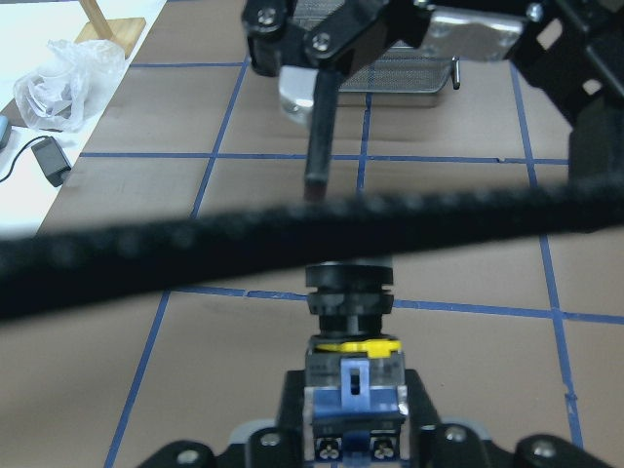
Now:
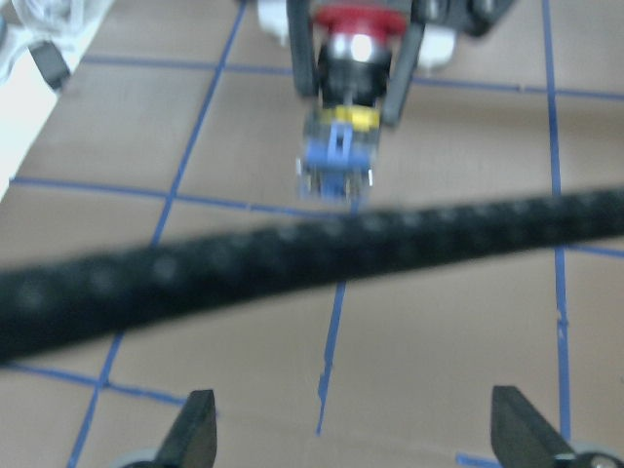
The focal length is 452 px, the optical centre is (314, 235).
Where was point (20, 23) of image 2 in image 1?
[24, 124]
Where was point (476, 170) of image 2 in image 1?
hidden
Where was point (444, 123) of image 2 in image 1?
hidden
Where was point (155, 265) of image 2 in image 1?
moved
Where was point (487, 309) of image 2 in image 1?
[492, 381]
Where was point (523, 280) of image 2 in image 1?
[524, 349]
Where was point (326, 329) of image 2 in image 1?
hidden
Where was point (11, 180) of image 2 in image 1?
hidden
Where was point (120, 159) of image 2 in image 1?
hidden
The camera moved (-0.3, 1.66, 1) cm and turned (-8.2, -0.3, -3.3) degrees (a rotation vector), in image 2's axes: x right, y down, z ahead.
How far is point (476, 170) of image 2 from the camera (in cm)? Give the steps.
Match in image 1: hidden, so can't triangulate
Depth ≈ 57.1 cm
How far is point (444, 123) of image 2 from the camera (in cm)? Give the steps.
Match in image 1: hidden, so can't triangulate
Depth ≈ 60.6 cm
